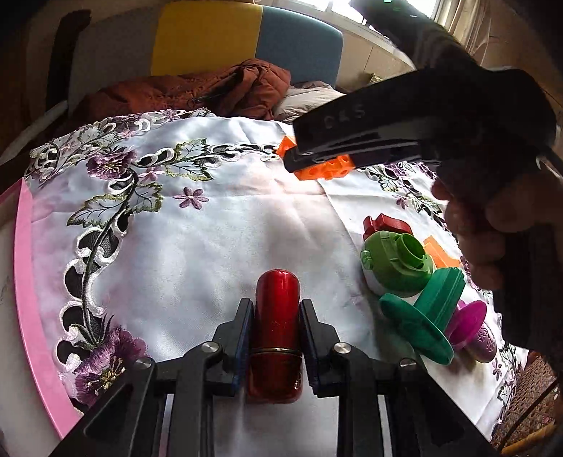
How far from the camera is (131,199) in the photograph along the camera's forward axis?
159 mm

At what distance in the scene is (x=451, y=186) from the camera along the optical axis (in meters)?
0.083

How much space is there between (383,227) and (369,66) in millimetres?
1400

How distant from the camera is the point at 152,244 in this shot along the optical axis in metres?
0.131

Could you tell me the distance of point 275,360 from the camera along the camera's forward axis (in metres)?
0.084

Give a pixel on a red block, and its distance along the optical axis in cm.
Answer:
(386,223), 17.5 cm

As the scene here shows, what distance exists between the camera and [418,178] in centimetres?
37.7

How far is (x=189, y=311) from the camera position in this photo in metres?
0.109

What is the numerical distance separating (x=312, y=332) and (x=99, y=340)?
0.119 meters

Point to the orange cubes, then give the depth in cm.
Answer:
(326, 170), 18.1 cm

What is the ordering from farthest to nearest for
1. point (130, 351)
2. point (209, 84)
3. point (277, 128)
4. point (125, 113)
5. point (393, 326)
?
point (209, 84) → point (125, 113) → point (277, 128) → point (393, 326) → point (130, 351)

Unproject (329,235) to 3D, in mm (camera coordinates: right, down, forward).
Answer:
(41, 6, 186)

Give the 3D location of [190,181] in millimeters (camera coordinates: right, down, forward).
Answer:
(-81, -43, 185)

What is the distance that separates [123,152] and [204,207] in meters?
0.148

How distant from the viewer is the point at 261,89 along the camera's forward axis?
499 mm

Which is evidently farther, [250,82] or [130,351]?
[250,82]

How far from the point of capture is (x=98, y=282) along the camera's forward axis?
0.345 ft

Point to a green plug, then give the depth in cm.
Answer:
(397, 261), 13.9 cm

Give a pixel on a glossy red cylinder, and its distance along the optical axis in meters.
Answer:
(276, 319), 0.098 meters

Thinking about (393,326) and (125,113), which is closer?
(393,326)

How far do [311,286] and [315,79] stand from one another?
3.025 ft

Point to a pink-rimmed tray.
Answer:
[26,283]
